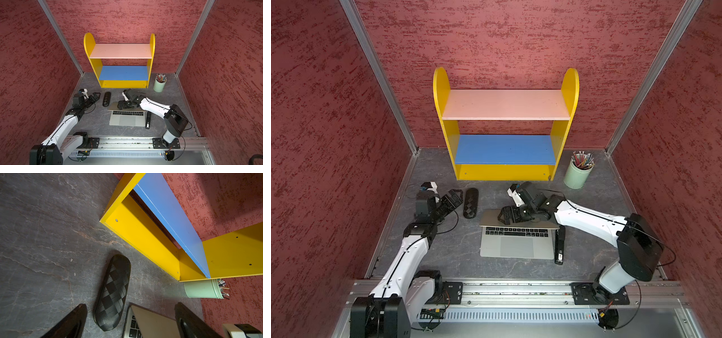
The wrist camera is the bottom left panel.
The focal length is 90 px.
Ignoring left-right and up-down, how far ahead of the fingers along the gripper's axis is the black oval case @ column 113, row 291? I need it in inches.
The approach depth from the fingertips to the black oval case @ column 113, row 291 is about 3.3 in.
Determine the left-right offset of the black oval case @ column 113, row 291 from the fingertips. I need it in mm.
The side-to-side move that centers the gripper on the black oval case @ column 113, row 291 is 37 mm to the left.
